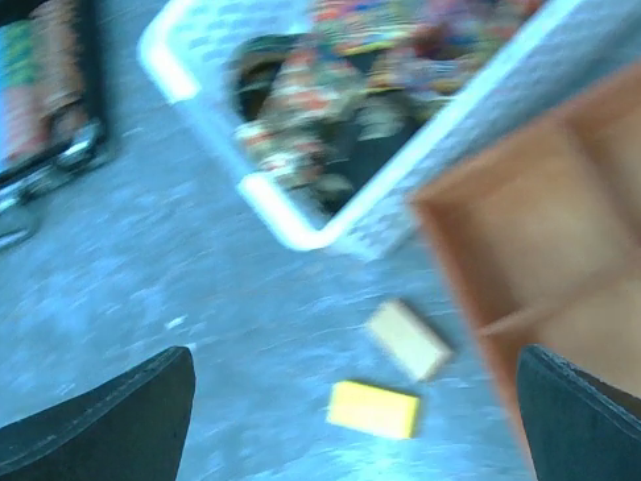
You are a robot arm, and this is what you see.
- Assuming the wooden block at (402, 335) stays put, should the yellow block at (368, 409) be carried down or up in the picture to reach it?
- Up.
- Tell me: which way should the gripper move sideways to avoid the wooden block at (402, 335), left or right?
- Left.
